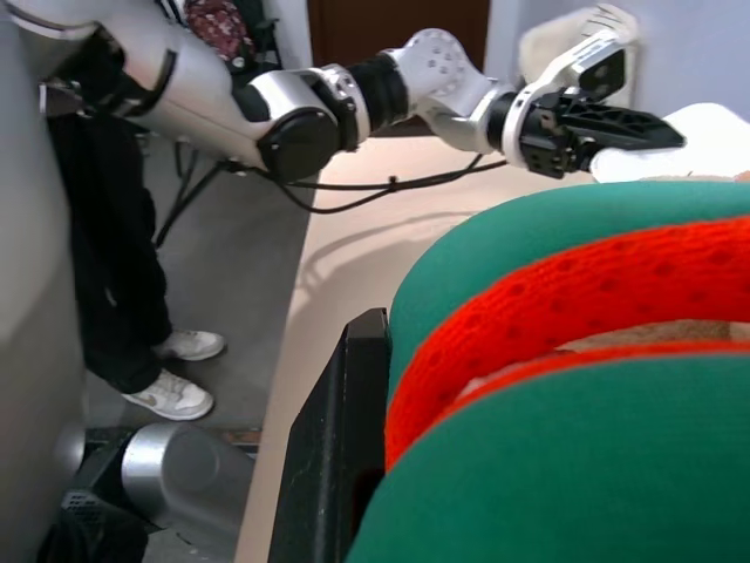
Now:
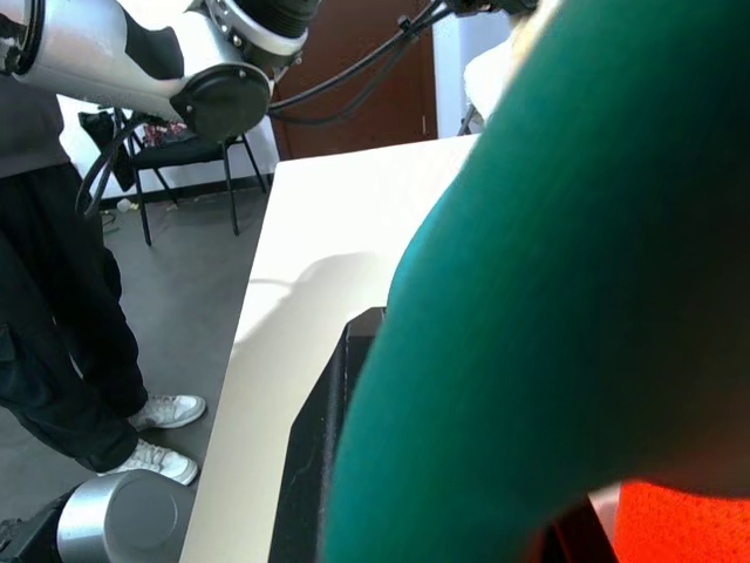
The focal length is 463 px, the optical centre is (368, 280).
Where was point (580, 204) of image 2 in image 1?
moved
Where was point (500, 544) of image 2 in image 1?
on the gripper
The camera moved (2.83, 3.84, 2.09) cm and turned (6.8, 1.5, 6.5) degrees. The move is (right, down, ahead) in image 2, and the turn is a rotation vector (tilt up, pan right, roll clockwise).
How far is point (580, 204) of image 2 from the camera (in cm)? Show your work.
Match in image 1: it moved, so can't triangulate
Estimated depth: about 5.1 cm
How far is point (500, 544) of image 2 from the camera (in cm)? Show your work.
Match in image 1: it moves with the camera, so can't triangulate
Estimated depth: about 6.5 cm
